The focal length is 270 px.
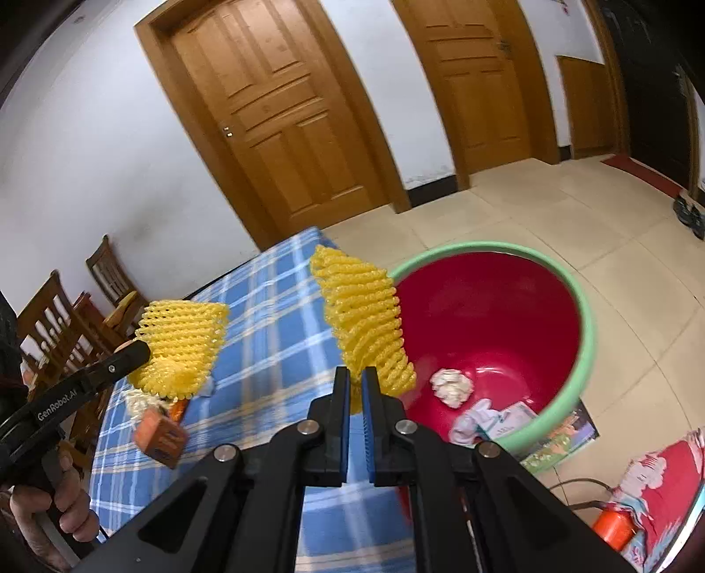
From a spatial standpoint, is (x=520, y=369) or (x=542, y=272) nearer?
(x=542, y=272)

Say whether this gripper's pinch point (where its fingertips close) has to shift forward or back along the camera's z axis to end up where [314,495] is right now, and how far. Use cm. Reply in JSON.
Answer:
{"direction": "forward", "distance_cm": 2.5}

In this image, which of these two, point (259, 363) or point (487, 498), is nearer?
point (487, 498)

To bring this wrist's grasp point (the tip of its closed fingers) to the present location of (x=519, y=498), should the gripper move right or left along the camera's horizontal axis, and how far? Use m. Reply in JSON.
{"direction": "right", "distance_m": 0.041}

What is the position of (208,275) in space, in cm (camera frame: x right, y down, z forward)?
(-100.2, -21.3, 168.1)

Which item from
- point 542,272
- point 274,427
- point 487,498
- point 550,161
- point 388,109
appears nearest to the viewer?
point 487,498

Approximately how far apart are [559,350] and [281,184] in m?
1.75

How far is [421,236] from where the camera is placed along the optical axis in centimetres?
133.9

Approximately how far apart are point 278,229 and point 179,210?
2.322 ft

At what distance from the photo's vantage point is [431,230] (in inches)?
52.97

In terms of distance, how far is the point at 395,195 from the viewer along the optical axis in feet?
4.97

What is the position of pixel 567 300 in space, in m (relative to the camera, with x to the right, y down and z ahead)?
(0.205, -0.006, 0.199)

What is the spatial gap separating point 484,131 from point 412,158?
70.1 centimetres

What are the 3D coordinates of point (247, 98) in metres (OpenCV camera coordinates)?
(-0.640, -1.257, 1.184)

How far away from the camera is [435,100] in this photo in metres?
1.15

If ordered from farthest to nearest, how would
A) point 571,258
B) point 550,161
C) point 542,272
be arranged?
point 550,161 → point 571,258 → point 542,272

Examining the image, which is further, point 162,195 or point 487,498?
point 162,195

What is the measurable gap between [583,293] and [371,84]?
57.84 inches

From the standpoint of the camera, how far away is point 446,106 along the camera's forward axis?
117.3cm

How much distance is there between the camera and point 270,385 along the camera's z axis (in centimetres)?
24.4

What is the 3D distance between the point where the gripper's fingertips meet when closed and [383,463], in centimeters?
6.5

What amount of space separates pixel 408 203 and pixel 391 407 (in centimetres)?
163.6

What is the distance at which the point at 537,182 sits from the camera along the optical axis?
1.30 metres

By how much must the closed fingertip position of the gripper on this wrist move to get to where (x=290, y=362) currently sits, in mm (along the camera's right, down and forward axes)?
(-63, 18, 127)

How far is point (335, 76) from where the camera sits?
116.7cm

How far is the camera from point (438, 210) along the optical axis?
1464mm
